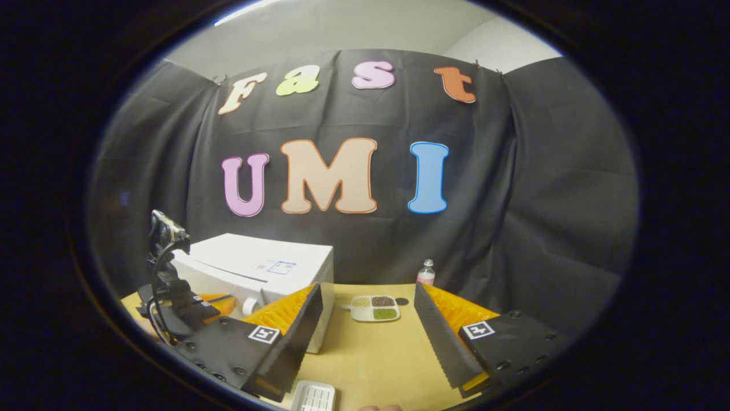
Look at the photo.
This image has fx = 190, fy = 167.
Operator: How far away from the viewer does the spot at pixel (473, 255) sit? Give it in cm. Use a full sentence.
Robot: The camera is separated from the spot at pixel (473, 255) by 68.6 cm.
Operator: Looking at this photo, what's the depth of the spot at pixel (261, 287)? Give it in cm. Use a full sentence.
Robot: The z-distance from the camera to the spot at pixel (261, 287) is 25.5 cm.
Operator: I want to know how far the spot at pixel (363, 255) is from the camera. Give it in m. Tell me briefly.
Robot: The depth of the spot at pixel (363, 255) is 0.682 m.
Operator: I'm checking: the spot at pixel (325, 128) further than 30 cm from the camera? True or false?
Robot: True.
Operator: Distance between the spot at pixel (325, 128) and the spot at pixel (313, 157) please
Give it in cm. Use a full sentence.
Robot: The estimated distance from the spot at pixel (313, 157) to the spot at pixel (325, 128) is 13.5 cm.
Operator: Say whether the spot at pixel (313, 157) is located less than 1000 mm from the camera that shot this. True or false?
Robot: True.
